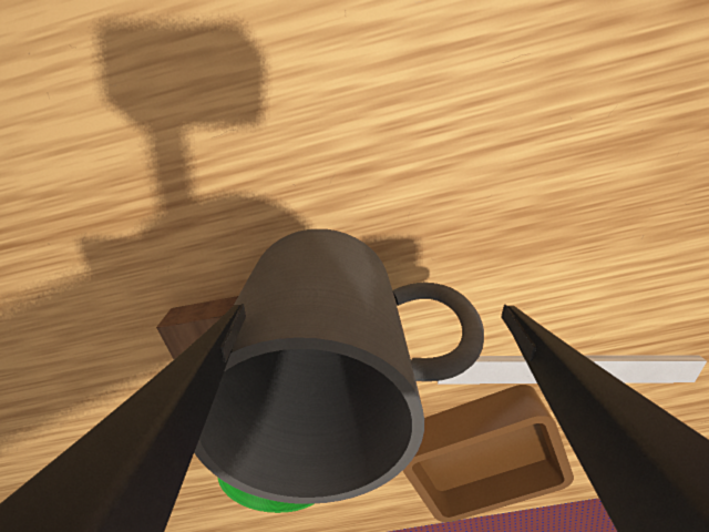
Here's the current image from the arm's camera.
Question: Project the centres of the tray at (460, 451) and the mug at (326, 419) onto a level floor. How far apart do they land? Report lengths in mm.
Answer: 197

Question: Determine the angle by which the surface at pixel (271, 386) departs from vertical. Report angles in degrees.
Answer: 1

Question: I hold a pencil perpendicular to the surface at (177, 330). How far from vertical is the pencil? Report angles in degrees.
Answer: 1

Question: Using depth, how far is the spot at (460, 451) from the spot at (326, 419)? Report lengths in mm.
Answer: 164

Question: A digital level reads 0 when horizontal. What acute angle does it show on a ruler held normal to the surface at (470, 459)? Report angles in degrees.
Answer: 90

